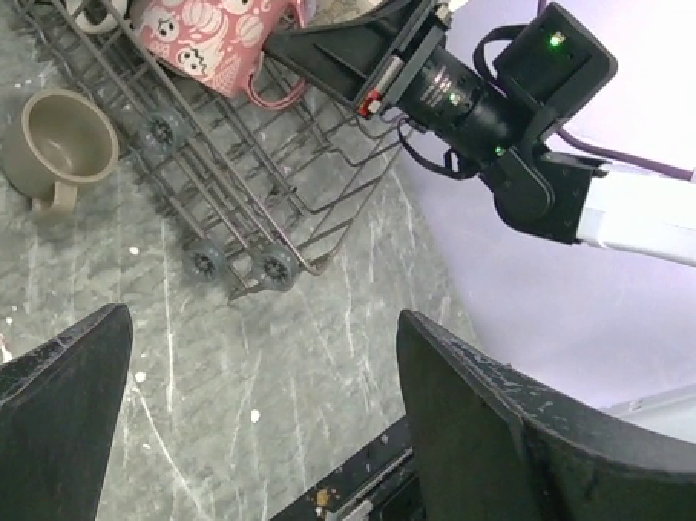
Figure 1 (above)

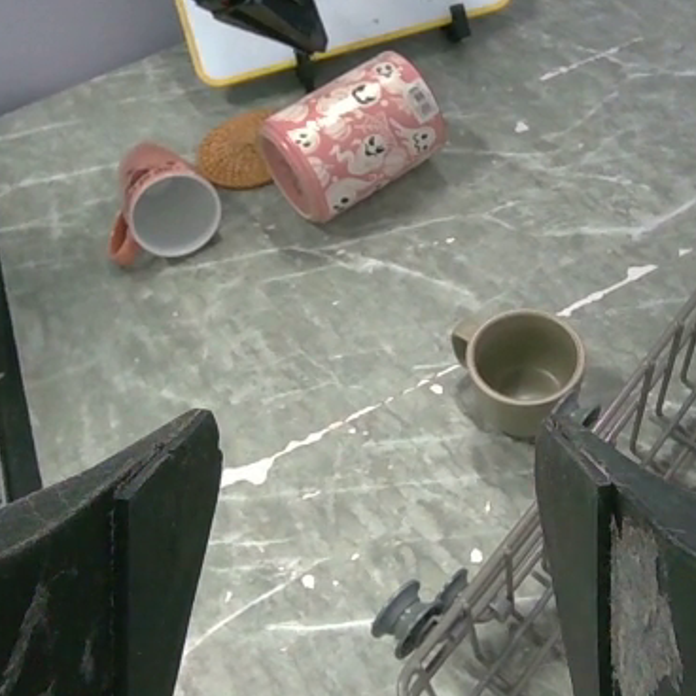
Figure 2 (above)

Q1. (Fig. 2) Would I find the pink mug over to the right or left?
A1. left

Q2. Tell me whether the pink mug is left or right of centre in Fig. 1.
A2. left

